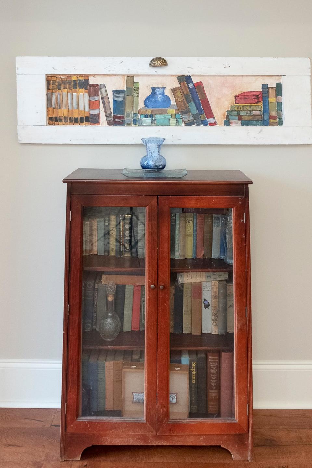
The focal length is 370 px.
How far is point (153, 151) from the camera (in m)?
1.814
